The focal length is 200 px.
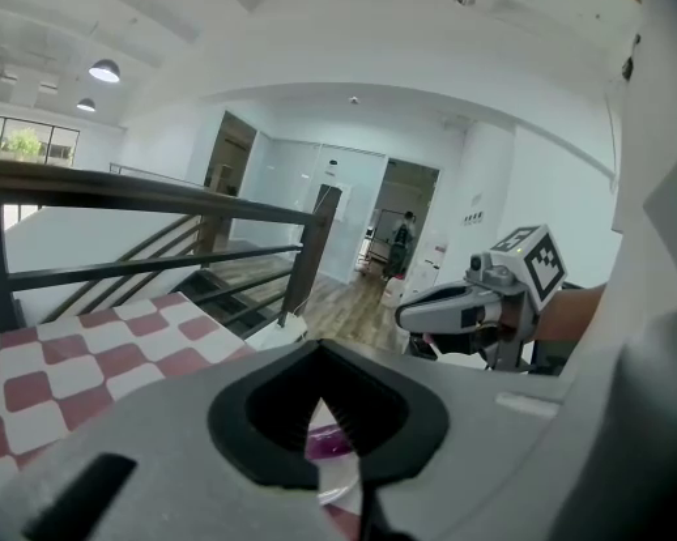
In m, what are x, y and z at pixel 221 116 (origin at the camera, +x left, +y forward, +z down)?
(1.855, 2.284, -2.480)

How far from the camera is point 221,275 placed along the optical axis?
218.7cm

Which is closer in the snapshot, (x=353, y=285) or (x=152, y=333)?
(x=152, y=333)

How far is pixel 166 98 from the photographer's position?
1.852m

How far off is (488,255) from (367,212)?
3.314m

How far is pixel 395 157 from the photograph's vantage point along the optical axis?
2961 millimetres

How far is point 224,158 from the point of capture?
13.589ft

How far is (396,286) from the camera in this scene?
3151 millimetres

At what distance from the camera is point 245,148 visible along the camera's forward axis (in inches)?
163.06

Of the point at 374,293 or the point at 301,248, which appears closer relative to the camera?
the point at 301,248

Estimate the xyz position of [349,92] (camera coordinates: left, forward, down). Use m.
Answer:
(-0.144, 1.347, -1.566)

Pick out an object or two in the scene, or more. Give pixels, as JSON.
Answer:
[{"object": "eggplant", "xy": [328, 444]}]

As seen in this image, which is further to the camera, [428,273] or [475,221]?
[428,273]

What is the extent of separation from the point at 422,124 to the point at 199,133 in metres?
3.628

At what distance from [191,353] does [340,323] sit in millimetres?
1967

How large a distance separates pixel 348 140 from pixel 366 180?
82.1 centimetres

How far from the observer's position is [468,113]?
114.5cm

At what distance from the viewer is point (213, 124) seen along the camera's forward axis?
2239 mm
